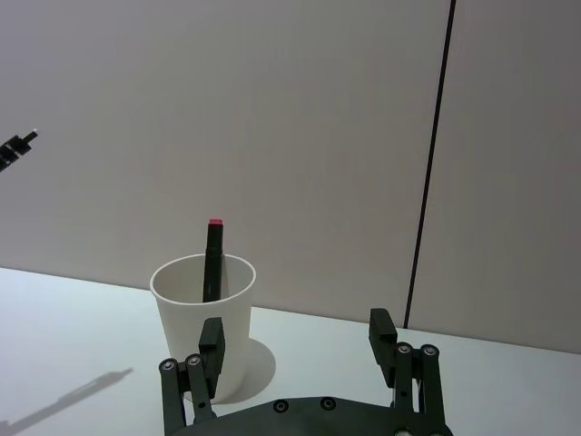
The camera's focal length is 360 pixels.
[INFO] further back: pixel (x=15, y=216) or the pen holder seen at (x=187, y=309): Pixel (x=15, y=216).
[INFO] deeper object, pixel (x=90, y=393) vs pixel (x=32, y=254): Pixel (x=32, y=254).
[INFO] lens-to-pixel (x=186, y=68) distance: 377 mm.
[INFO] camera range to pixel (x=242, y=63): 360 mm.
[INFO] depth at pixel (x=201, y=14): 355 mm.
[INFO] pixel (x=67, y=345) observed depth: 379 mm.
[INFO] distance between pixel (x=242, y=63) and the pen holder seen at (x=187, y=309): 246 mm.
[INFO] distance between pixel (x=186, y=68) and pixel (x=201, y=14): 55 mm.
